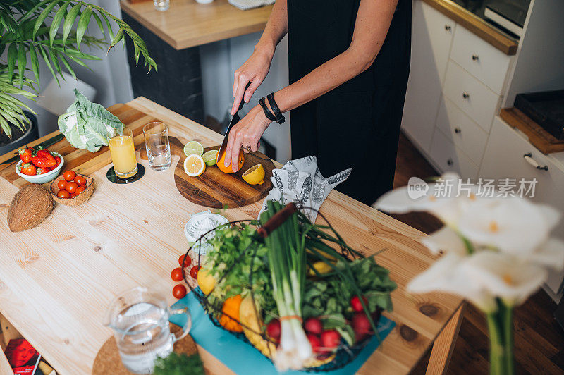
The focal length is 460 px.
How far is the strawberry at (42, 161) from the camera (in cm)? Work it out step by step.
Edges: (32, 163), (55, 160)
Physical size: about 7.1 cm
Apparent size = sqrt((55 - 32)^2 + (163 - 160)^2) = 23 px
Distance from the camera = focal length * physical size / apparent size = 460 * 7.1 / 23 = 142.0 cm
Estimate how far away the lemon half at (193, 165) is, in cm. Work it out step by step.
Edges: (194, 154), (194, 177)
Physical size: about 7.1 cm
Apparent size = 177 - 154 = 23 px
Distance from the camera = focal length * physical size / apparent size = 460 * 7.1 / 23 = 142.0 cm
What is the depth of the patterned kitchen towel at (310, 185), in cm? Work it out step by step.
Edges: (258, 218), (351, 168)
Physical size: about 31.2 cm
Apparent size = sqrt((351 - 258)^2 + (218 - 168)^2) = 106 px
Distance from the camera = focal length * physical size / apparent size = 460 * 31.2 / 106 = 135.4 cm
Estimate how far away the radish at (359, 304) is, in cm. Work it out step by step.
Edges: (350, 303), (367, 303)
Physical size: about 3.2 cm
Apparent size = 367 - 350 = 17 px
Distance from the camera = focal length * physical size / apparent size = 460 * 3.2 / 17 = 86.6 cm
